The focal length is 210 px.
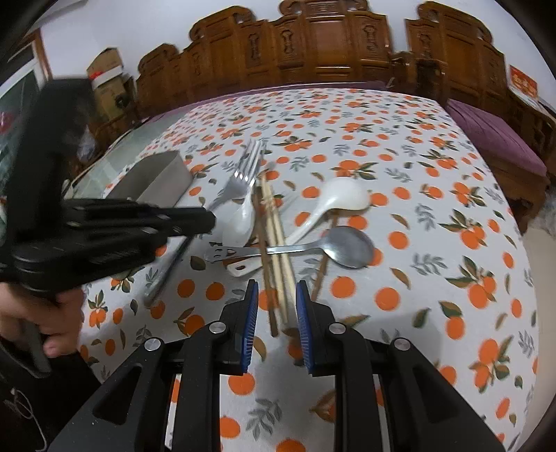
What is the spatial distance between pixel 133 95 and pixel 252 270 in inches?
90.28

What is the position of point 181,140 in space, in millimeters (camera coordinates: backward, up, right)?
(-469, 238, -240)

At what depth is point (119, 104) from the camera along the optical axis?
1.227 metres

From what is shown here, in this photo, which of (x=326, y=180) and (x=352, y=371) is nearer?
(x=352, y=371)

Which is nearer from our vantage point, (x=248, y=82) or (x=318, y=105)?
(x=318, y=105)

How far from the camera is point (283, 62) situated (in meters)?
0.973

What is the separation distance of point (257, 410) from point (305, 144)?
13.58 inches

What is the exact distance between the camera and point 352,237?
0.186 meters

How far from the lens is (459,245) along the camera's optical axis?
0.159 m

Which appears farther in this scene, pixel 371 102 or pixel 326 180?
pixel 371 102

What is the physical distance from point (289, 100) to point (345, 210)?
434 millimetres

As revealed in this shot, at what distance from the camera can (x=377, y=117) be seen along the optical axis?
0.352 metres

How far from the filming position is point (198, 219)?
5.95 inches

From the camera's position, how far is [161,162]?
1.070 ft

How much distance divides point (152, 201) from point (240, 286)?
17.1cm

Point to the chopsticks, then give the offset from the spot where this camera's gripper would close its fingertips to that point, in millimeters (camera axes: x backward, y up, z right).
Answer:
[277, 268], offset (-61, 6, 0)

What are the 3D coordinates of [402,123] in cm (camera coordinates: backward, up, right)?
(-32.6, 21.8, 24.6)

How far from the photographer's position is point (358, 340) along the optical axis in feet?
0.230
